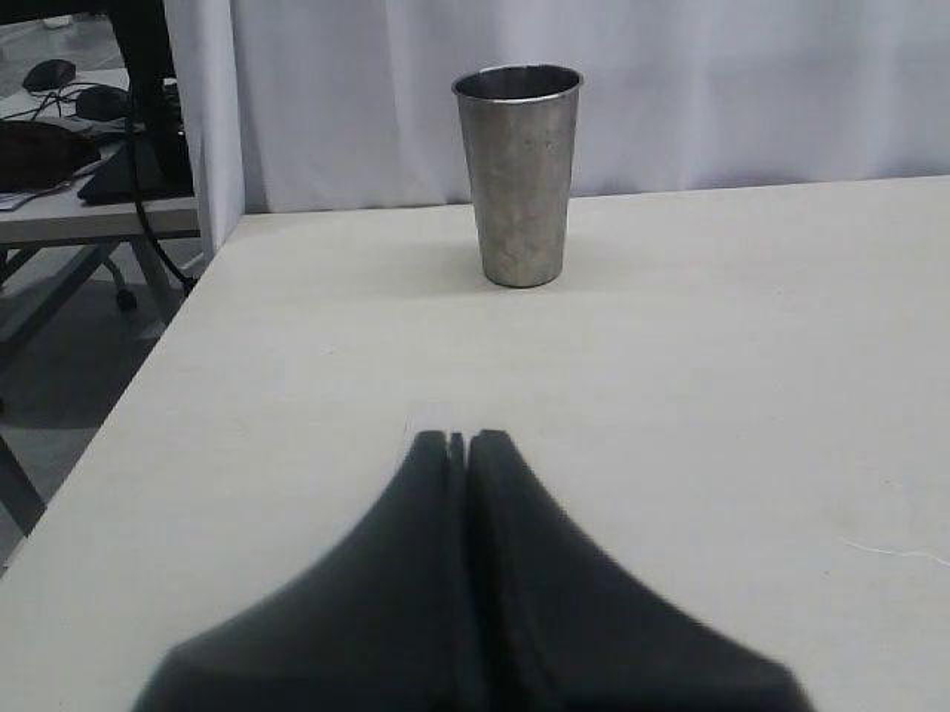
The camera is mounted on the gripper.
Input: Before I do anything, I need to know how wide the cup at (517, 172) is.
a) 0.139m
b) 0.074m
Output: b) 0.074m
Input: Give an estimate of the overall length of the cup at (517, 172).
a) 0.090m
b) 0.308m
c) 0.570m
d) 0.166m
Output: d) 0.166m
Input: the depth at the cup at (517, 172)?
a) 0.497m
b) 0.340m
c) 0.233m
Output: a) 0.497m
